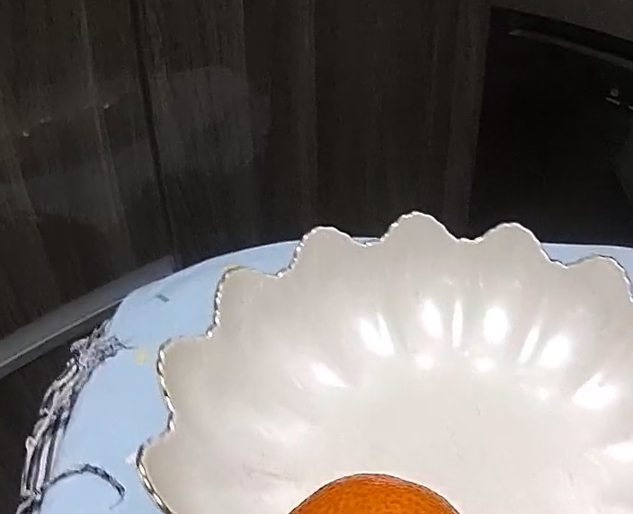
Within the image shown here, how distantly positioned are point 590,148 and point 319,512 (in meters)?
0.577

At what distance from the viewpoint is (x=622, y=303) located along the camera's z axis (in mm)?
286

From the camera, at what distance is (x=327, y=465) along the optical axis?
25.9 cm

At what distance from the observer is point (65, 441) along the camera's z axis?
0.278 m

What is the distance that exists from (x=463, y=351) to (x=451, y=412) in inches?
1.75

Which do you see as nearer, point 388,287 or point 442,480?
point 442,480

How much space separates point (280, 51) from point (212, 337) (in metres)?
0.348

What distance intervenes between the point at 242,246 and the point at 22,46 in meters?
0.317

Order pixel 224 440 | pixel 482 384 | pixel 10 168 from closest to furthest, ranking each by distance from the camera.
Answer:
1. pixel 224 440
2. pixel 482 384
3. pixel 10 168

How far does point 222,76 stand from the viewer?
493mm

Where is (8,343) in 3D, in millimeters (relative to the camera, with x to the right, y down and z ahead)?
(-289, 63, 456)

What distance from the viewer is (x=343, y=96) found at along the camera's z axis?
0.589 metres

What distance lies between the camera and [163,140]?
0.485 meters

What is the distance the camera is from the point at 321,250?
323 mm

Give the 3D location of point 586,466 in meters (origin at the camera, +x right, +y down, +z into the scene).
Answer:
(0.141, 0.104, 0.247)

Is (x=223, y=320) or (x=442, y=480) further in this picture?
(x=223, y=320)

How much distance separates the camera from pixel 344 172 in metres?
0.641

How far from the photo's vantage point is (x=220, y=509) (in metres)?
0.208

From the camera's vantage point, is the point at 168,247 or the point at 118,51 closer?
the point at 118,51

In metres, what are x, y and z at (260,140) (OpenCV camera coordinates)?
(-0.057, -0.120, 0.551)

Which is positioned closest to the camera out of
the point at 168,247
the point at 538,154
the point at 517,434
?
the point at 517,434

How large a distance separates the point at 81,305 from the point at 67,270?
0.040 meters

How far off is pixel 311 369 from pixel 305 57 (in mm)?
358
